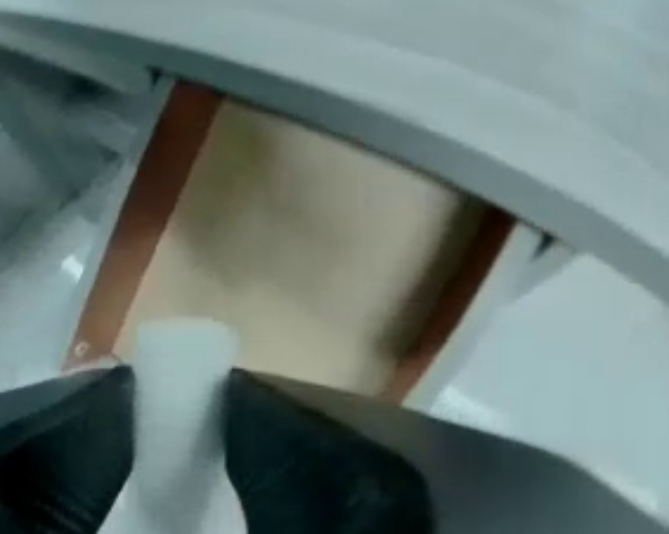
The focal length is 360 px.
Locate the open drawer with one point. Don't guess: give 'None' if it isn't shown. column 329, row 230
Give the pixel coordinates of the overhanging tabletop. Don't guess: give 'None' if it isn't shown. column 436, row 17
